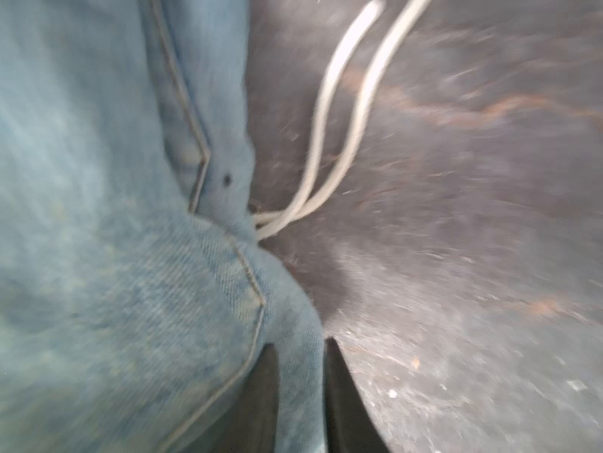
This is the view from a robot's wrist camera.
Please give distance of point (x=308, y=185) from point (x=512, y=297). Use mm. No need to be exact.
~122 mm

Checking: how far is point (x=308, y=185) from my camera right now? Use mm. No need to be exact.
~149 mm

Looking at this photo, what's the depth of point (x=175, y=87)? Use mm. No need to be exact.
~104 mm

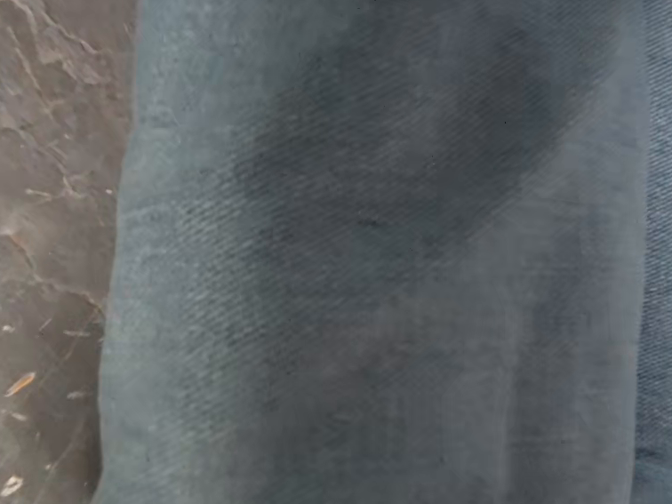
Please give distance of point (x=376, y=154) from point (x=212, y=57). Use mm. No need to be exact.
~28 mm

Checking: how far is point (x=259, y=360) from my camera right now? Use mm. No need to be exact.
~85 mm

Looking at this photo, what's the depth of point (x=376, y=154)? Use mm. No need to be exact.
~93 mm

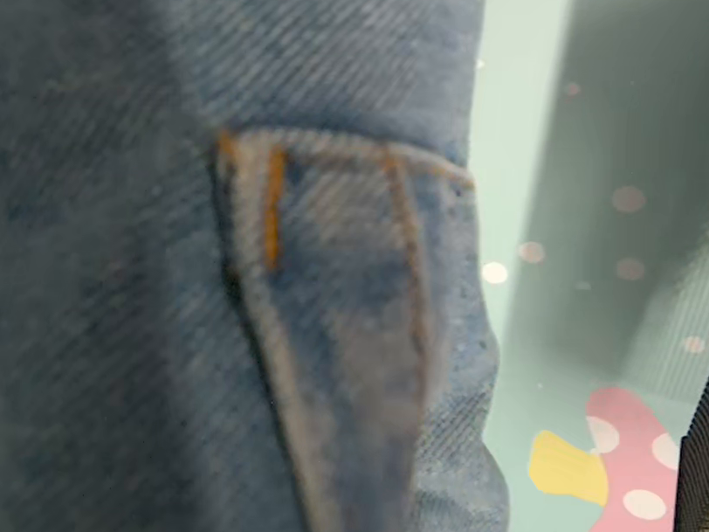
Please give distance of point (x=627, y=493) from point (x=561, y=288). Use mm. No need to be exact.
~204 mm

Checking: how far is point (x=627, y=493) from my camera right now? Use mm. No need to be exact.
~659 mm

Looking at this photo, what's the depth of point (x=600, y=351)? Use mm. No need to be exact.
~601 mm

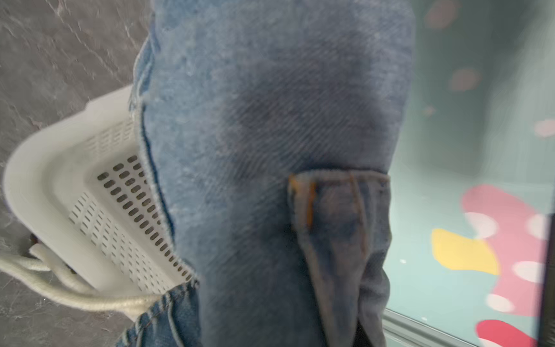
Please give distance of point (x=516, y=26) from point (x=104, y=181). Use mm. No need to be exact.
~388 mm

Checking: how far is point (x=403, y=40) from my camera right now? Use mm. No need to be exact.
~66 mm

Looking at this photo, what's the depth of point (x=104, y=181)? Use mm. No need to be exact.
~226 mm

